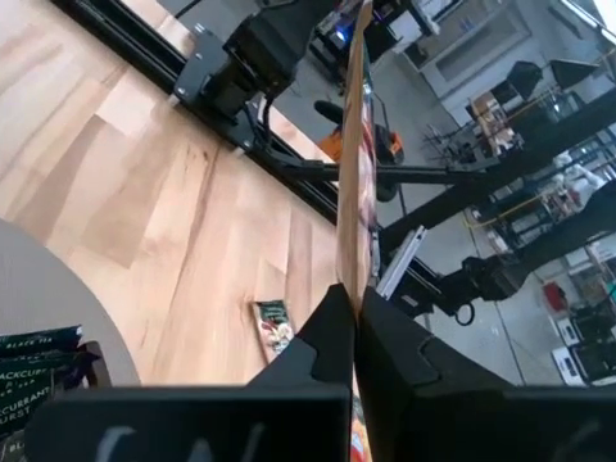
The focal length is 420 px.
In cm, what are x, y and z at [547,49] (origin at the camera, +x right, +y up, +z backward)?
(268.9, 203.9, -459.3)

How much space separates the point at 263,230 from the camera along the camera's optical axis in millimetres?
545

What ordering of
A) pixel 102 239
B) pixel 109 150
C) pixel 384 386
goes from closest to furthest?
pixel 384 386 < pixel 102 239 < pixel 109 150

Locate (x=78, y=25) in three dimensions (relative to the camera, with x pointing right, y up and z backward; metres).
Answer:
(-0.260, 0.234, -0.475)

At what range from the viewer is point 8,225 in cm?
30.9

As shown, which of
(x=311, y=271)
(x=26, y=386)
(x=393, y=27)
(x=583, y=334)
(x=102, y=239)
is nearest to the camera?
(x=26, y=386)

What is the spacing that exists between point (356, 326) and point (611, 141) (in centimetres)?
586.9

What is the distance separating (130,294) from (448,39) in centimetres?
535.2

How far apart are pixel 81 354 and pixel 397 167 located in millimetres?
507

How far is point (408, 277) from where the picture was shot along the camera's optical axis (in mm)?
791

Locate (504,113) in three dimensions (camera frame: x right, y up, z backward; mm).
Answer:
(2370, 1412, -4939)

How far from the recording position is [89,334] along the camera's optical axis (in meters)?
0.312

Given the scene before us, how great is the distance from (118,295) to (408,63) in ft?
17.369

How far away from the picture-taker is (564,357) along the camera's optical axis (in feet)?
15.281

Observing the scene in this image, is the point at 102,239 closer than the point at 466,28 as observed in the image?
Yes

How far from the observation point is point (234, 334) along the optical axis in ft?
1.375

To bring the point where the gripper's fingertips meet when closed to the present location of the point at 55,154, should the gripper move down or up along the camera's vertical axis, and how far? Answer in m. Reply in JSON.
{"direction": "up", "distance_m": 0.088}

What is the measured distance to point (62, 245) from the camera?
0.333 meters

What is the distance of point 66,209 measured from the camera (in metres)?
0.350

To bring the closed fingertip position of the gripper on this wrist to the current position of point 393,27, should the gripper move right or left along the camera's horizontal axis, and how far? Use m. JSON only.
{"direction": "right", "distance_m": 0.711}

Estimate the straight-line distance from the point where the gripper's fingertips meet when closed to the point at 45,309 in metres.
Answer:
0.278

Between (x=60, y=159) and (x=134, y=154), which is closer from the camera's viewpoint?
(x=60, y=159)

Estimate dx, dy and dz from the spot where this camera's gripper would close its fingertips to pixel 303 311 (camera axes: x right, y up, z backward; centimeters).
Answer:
(-1.7, -8.1, -41.3)

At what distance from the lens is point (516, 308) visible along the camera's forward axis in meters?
4.818

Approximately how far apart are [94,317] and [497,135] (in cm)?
546.0

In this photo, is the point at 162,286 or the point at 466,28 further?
the point at 466,28

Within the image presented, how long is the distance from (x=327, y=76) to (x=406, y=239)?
3.358m
